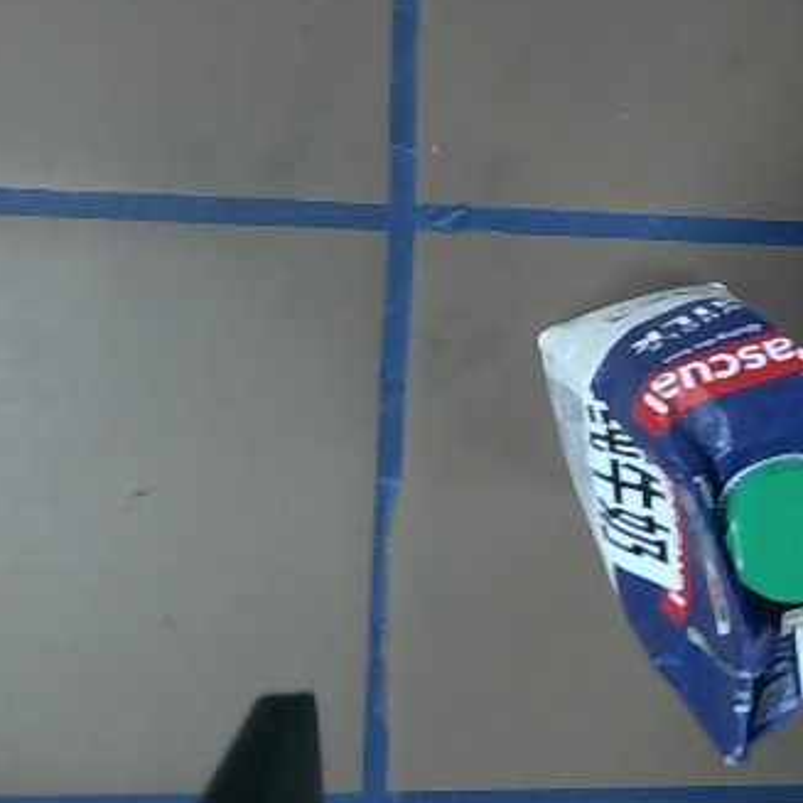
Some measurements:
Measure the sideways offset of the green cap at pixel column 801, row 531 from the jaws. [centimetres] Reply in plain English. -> The lateral move that lines the hand up with the green cap at pixel column 801, row 531 is 3.8 cm to the right.
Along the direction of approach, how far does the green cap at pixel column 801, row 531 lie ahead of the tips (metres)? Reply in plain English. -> Along the tool axis, the green cap at pixel column 801, row 531 sits beyond the tool tip by 0.096 m.
